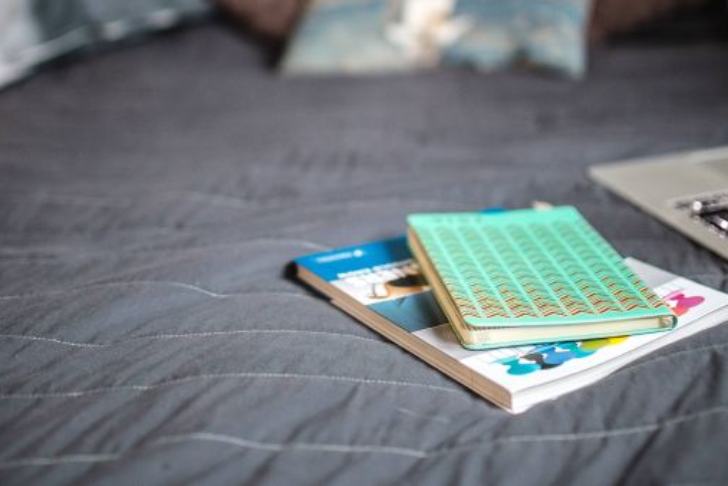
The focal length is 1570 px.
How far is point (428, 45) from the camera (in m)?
1.443
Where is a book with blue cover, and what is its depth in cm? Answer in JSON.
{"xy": [493, 370], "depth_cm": 91.7}
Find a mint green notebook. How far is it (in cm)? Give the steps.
Position in the image: (532, 279)
Edges: (414, 250), (672, 314)
Span in pixels = √((672 − 414)² + (314 − 250)²) = 266 px
Physical span ≈ 16.4 cm
Distance from the camera = focal length × physical span / span in pixels = 1570 × 16.4 / 266 = 96.8 cm
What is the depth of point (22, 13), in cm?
144.3
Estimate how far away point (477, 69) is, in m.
1.435
